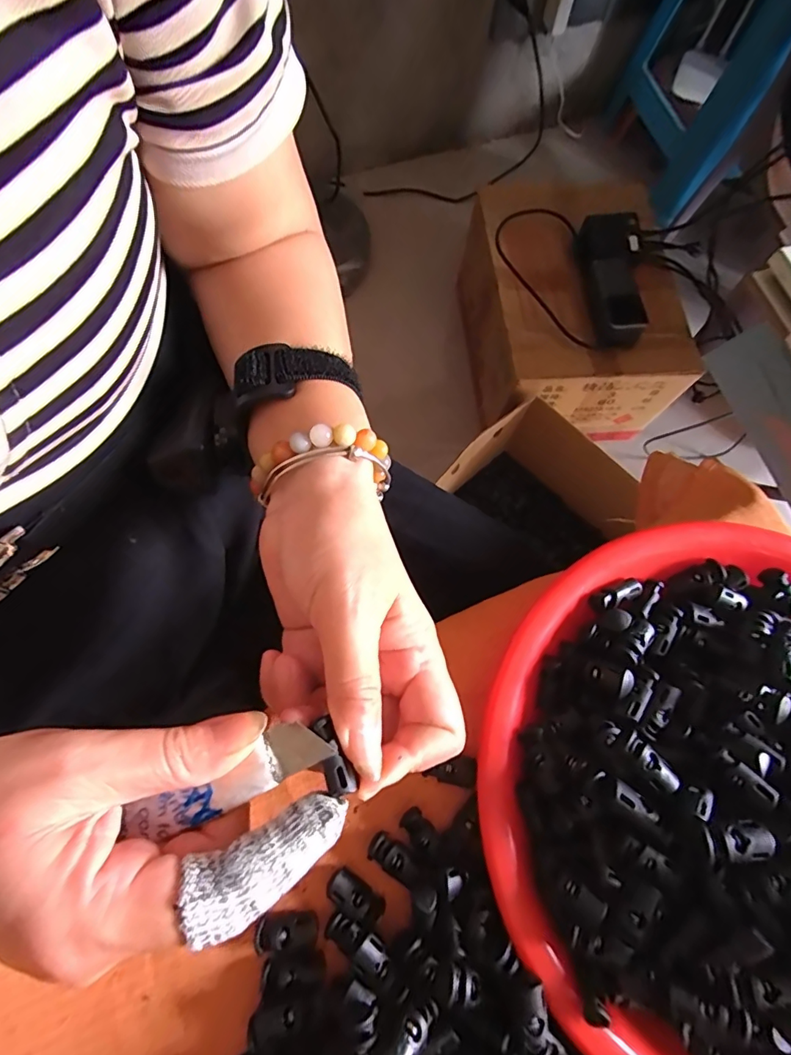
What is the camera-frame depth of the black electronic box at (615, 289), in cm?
71.1
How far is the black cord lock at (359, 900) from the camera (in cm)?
22.0
